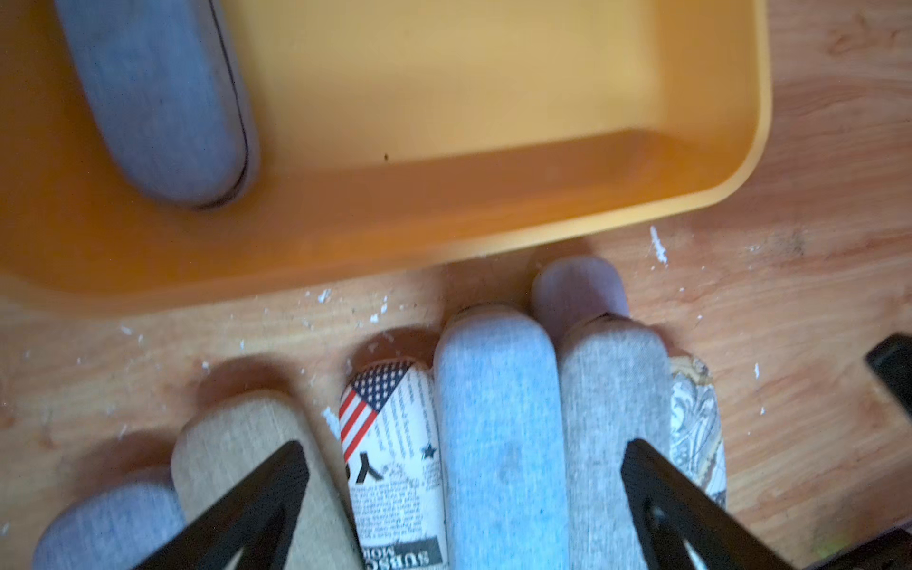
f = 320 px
To reach the horizontal middle of the picture, the grey case at 153,56 must slide right.
Carrying the grey case at 153,56 to the yellow plastic tray at 470,127 means a horizontal move to the right in the frame.
the depth move for the grey case at 153,56 to reach the yellow plastic tray at 470,127, relative to the camera, is farther
best vertical move in the frame to get away from the grey case at 153,56: down
